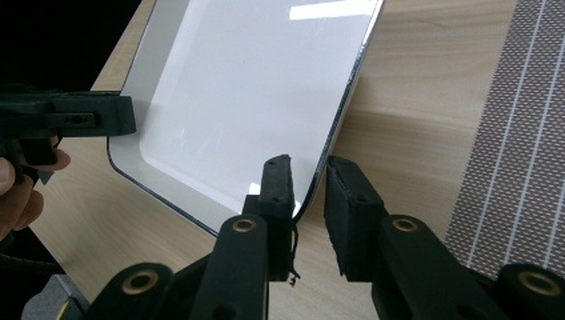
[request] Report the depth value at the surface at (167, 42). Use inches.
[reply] About 7.6 inches from the camera.
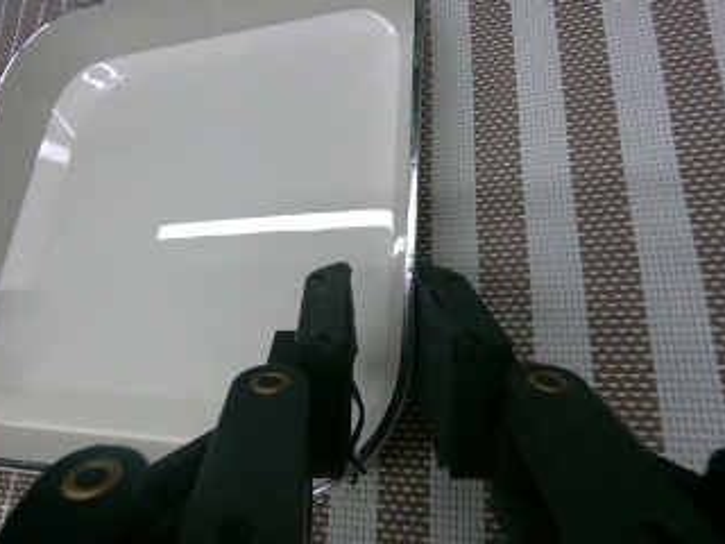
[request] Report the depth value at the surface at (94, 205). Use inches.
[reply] About 6.4 inches from the camera.
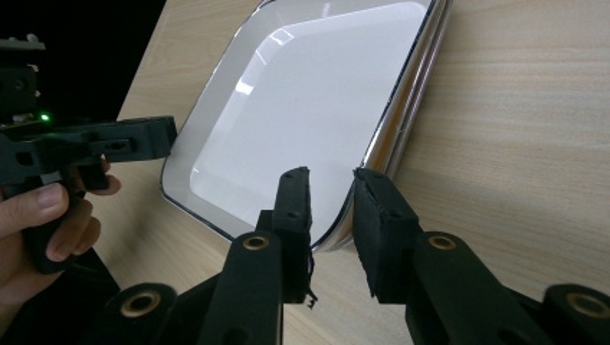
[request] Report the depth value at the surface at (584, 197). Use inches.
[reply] About 4.1 inches from the camera.
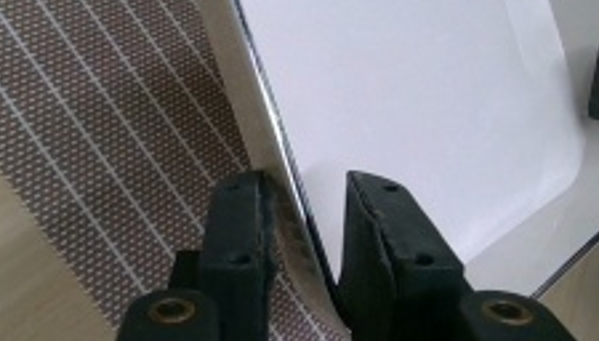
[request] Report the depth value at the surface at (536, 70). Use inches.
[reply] About 7.8 inches from the camera.
